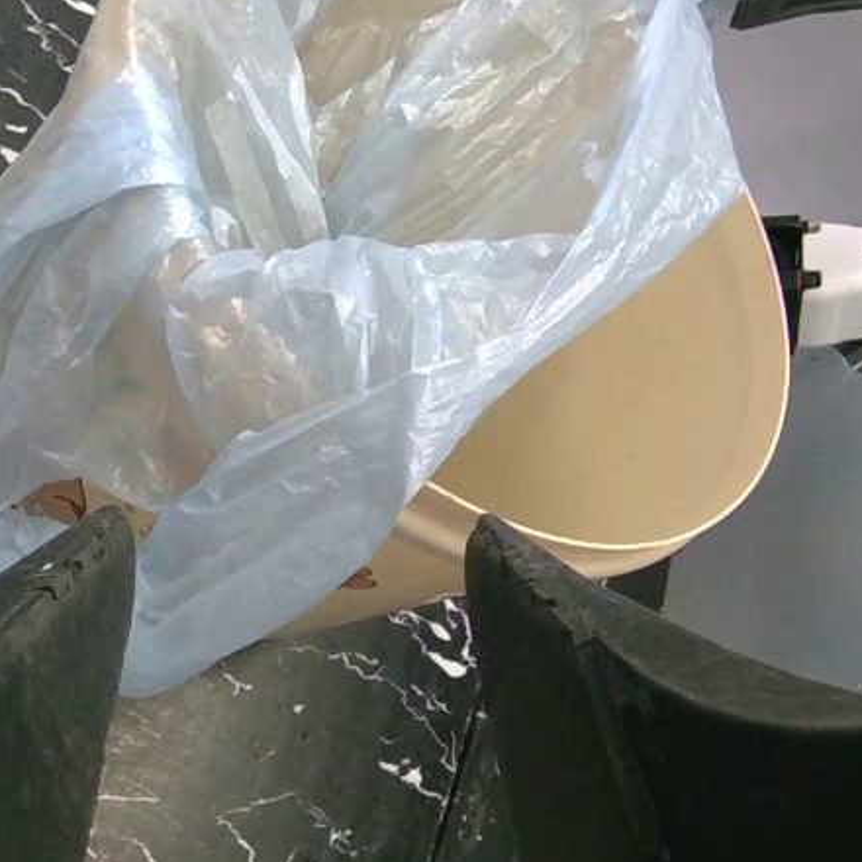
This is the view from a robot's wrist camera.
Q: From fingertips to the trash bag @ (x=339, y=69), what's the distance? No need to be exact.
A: About 20 centimetres
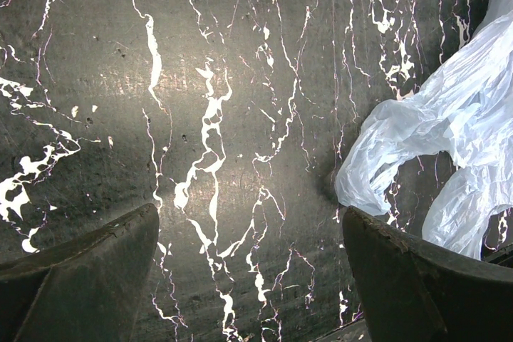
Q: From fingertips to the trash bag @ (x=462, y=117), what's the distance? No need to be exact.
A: About 28 centimetres
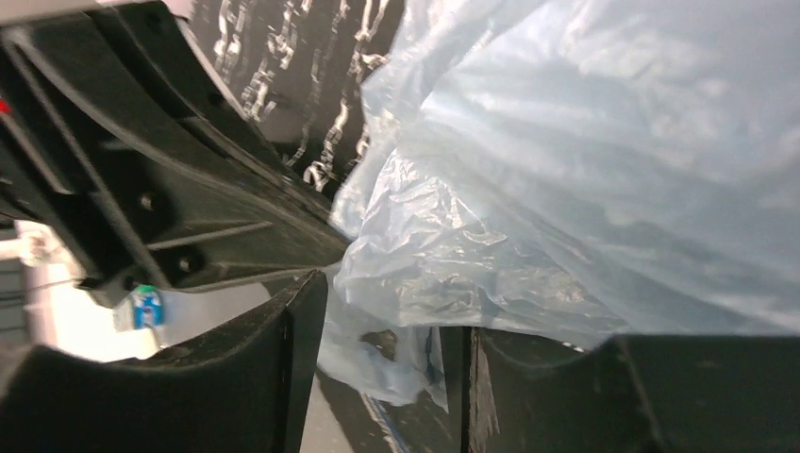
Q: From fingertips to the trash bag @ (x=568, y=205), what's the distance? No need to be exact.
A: About 7 centimetres
